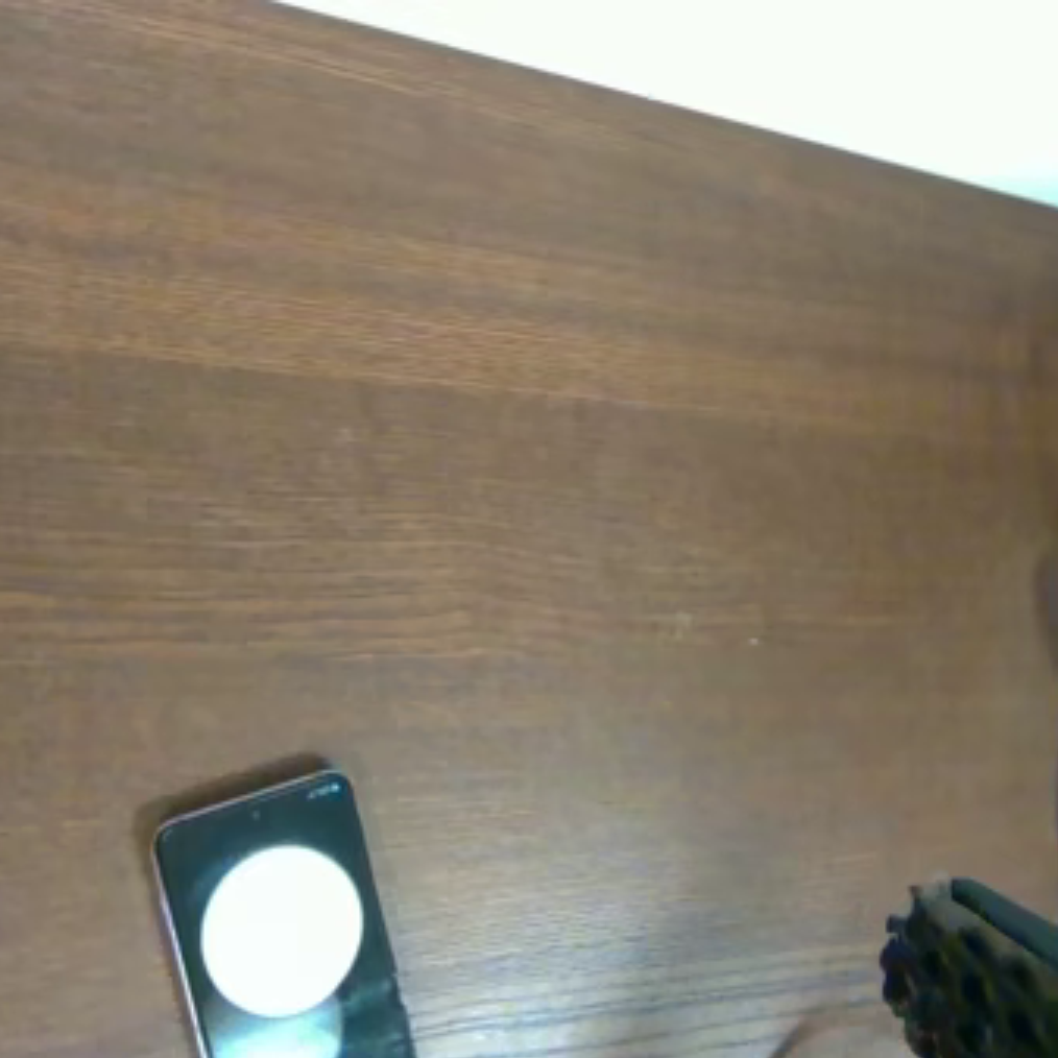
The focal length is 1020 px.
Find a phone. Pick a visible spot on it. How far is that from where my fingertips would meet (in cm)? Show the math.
Where the fingertips would meet: pixel (439, 925), depth ≈ 9.5 cm
Phone: pixel (264, 865), depth ≈ 34.8 cm
Ahead = object depth − fingertip depth = 34.8 − 9.5 = 25.3 cm
Right of the fingertips ≈ -6.2 cm
Down from the fingertips ≈ 6.9 cm
Distance = √(ahead² + right² + down²) = √(25.3² + (-6.2)² + 6.9²) = 26.9 cm
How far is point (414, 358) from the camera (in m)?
0.400
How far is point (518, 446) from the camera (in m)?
0.415
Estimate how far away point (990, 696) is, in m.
0.519
